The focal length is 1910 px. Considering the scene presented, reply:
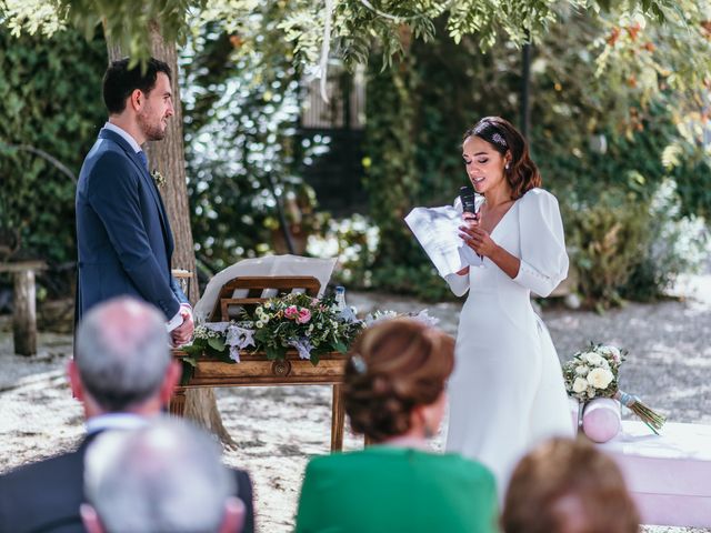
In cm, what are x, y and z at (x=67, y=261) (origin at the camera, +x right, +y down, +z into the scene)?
(-288, -5, 1909)

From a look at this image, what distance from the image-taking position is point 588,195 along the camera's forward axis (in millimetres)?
21466

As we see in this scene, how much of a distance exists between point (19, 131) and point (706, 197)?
8889mm

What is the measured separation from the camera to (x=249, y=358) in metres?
8.15

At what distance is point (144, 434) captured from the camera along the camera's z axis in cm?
306

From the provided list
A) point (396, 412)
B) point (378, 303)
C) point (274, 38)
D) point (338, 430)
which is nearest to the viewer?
point (396, 412)

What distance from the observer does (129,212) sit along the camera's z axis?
7038 mm

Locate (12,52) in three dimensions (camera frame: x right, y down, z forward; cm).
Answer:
(-319, -199, 1782)

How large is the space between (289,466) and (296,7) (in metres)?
4.41

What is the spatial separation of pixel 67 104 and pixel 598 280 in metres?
5.70

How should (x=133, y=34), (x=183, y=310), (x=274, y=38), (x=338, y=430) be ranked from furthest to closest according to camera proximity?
(x=274, y=38)
(x=338, y=430)
(x=183, y=310)
(x=133, y=34)

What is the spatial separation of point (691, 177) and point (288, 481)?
46.3 feet

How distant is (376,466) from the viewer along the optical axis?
3.88 meters

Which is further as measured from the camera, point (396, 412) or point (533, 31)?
point (533, 31)

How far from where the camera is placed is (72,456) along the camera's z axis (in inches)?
157

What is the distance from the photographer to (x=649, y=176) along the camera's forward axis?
22.7 m

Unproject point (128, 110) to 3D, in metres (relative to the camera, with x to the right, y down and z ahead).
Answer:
(-0.87, -0.59, 7.29)

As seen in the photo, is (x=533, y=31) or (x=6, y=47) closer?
(x=533, y=31)

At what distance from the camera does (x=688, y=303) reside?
2046 cm

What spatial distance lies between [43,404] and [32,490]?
9.10 meters

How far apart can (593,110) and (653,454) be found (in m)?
13.7

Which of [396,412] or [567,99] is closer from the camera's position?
[396,412]

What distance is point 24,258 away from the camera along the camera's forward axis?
1558 cm
